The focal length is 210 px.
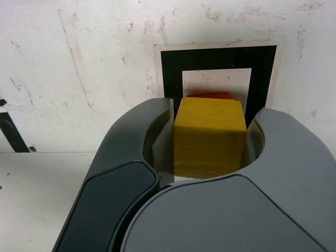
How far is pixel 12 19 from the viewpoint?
167 mm

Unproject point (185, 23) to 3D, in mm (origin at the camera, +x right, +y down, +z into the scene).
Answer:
(15, -82, 162)

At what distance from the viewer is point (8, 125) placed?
226mm

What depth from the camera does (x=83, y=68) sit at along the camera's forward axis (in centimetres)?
18.6

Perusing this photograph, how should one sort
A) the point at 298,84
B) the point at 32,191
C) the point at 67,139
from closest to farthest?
1. the point at 298,84
2. the point at 67,139
3. the point at 32,191

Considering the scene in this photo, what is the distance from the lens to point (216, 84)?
18.7 cm

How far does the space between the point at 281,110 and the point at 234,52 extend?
0.076 metres

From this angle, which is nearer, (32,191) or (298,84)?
(298,84)

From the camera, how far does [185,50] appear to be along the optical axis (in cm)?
17.3

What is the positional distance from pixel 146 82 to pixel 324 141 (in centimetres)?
19.4

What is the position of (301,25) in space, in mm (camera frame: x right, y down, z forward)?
(105, -79, 158)

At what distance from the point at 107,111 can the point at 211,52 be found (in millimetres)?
115

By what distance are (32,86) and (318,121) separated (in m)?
0.284

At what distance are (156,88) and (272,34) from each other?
0.350ft

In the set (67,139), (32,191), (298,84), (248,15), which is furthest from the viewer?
(32,191)

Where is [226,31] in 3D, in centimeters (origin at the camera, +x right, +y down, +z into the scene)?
(4.9, -7.6, 16.3)

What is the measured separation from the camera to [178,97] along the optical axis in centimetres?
19.5

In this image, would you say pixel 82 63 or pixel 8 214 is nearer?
pixel 82 63

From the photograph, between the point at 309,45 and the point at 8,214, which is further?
the point at 8,214

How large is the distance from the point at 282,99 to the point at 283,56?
0.131ft

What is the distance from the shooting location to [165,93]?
0.638 ft

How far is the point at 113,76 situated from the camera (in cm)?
18.9

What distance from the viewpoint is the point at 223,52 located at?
0.172 meters
